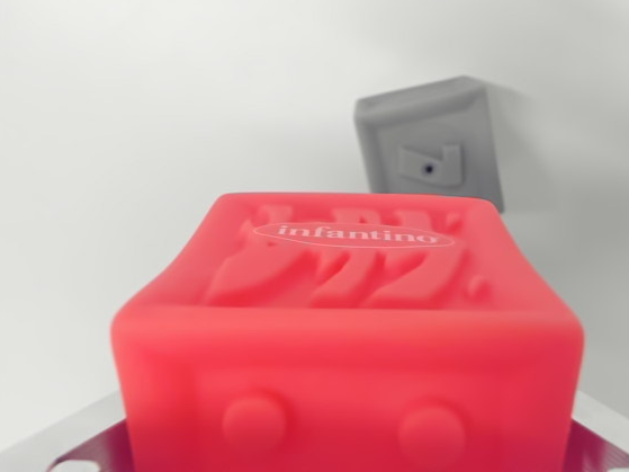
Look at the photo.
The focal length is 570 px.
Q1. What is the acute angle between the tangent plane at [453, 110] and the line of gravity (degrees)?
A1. 85

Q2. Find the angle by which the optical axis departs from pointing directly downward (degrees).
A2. 20

